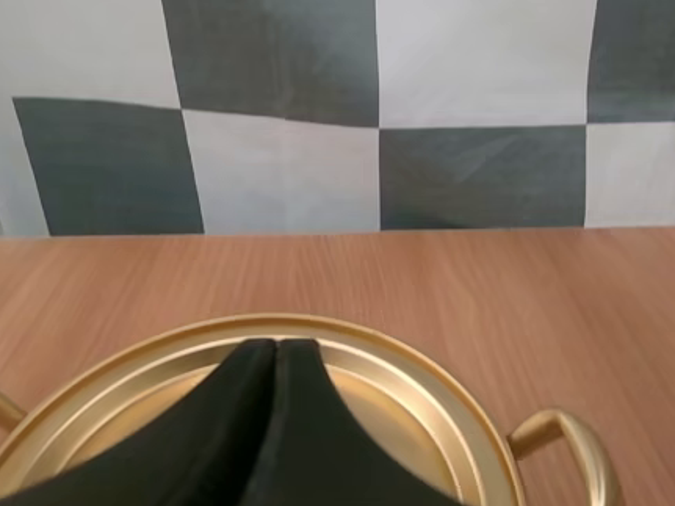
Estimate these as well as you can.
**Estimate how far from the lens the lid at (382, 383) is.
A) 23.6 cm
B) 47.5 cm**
A) 23.6 cm

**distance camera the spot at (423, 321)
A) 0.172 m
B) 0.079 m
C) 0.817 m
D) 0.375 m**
D) 0.375 m

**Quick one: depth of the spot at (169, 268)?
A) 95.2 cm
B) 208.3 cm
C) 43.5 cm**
C) 43.5 cm

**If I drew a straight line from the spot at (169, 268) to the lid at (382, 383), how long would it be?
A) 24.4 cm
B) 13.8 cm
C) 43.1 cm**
A) 24.4 cm

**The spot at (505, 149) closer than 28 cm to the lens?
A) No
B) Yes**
A) No

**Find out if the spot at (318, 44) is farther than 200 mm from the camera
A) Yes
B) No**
A) Yes

